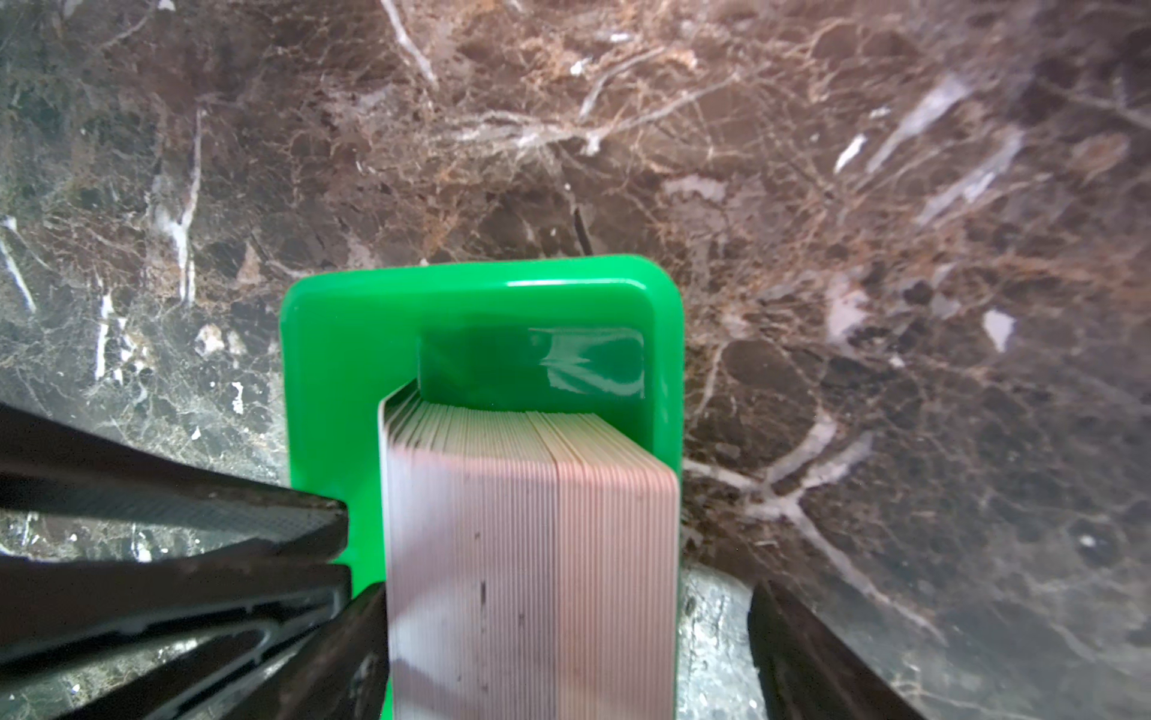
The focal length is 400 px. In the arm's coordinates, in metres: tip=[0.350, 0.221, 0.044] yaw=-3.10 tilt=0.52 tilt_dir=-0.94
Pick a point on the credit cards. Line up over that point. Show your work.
Credit cards: at (529, 548)
Going straight down, the gripper lands at: (567, 604)
Gap right in the image ≈ -0.001 m
Gap up in the image ≈ 0.021 m
Image right, in the arm's axes = (cos(yaw), sin(yaw)) = (cos(-3.10), sin(-3.10)) = (-0.999, -0.042)
Image up, in the arm's axes = (-sin(yaw), cos(yaw)) = (0.042, -0.999)
Move = gap right × image right + gap up × image up = -0.001 × (-0.999, -0.042) + 0.021 × (0.042, -0.999) = (0.002, -0.021) m
Target = tip + move = (0.350, 0.221) + (0.002, -0.021) = (0.352, 0.200) m
Distance to move = √(0.002² + (-0.021)²) = 0.021 m
Lined up already (within 0.02 m)? 0.021 ≥ 0.02, so no
